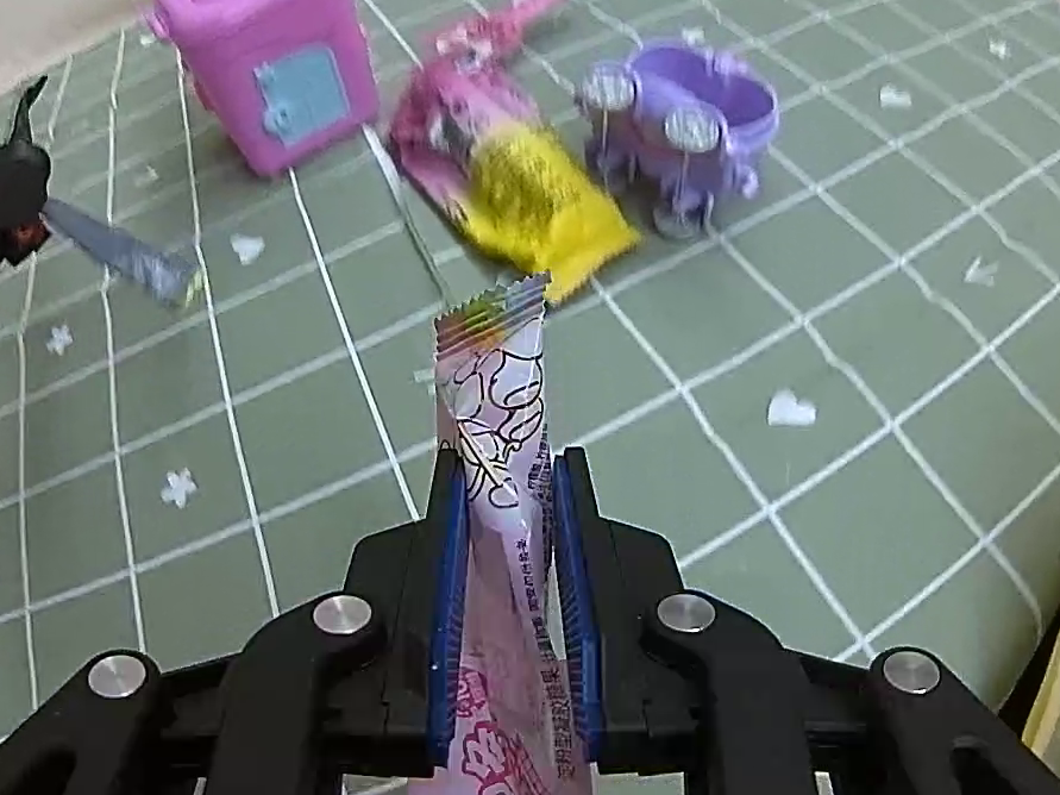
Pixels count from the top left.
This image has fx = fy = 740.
> How wide is the purple toy at (679, 116), for grasping purposes? Tell me briefly.
The purple toy at (679, 116): about 7.3 cm.
> how far away is the purple toy at (679, 116) from the pink toy bin at (263, 19)
Tell me briefly.
About 16.9 cm, straight-line.
